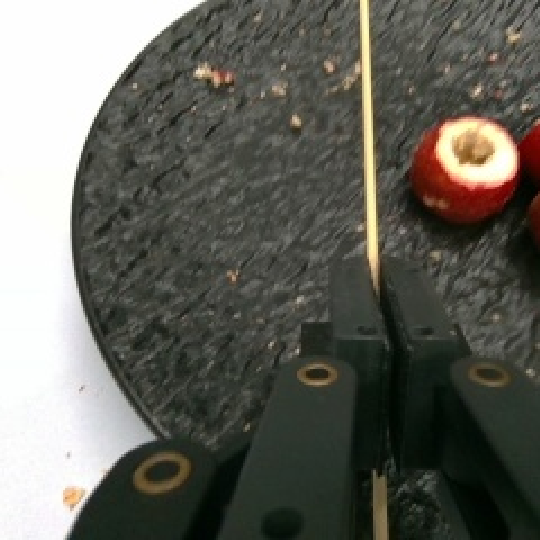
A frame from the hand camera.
The real width of the fruit at pixel column 464, row 169 is roughly 30 mm.
